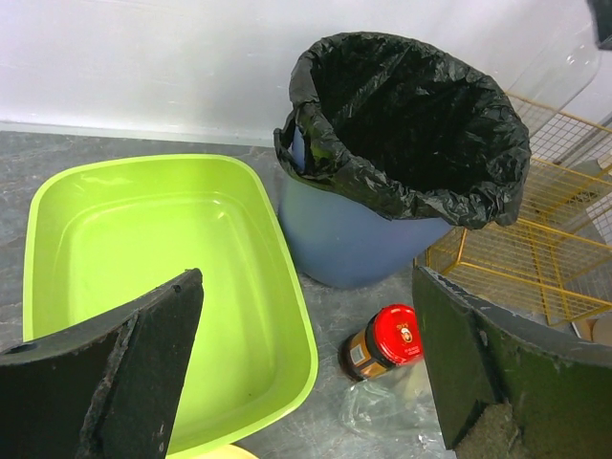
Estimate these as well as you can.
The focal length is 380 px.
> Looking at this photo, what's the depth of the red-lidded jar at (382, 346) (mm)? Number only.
390
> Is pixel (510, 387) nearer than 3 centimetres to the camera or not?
No
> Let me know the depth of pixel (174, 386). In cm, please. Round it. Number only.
12
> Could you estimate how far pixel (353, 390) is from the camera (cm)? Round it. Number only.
48
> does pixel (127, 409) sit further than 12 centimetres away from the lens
No
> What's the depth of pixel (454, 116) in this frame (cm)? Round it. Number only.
46
